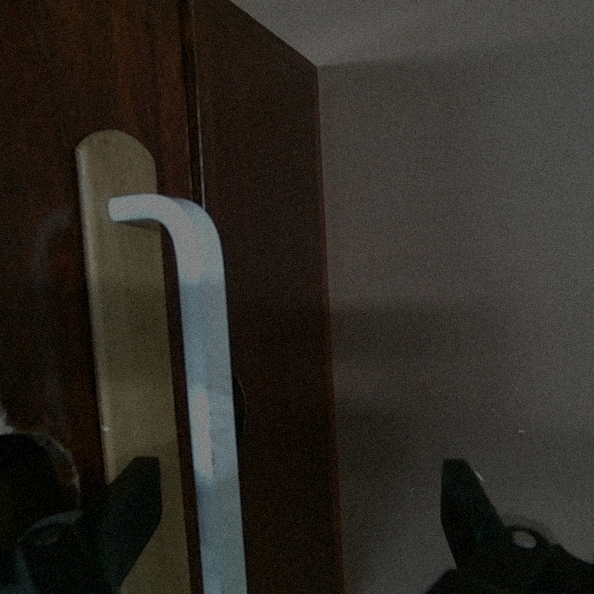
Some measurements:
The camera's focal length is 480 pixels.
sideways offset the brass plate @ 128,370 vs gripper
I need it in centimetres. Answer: 5.3cm left
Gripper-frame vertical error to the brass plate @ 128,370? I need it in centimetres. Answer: 4.2cm up
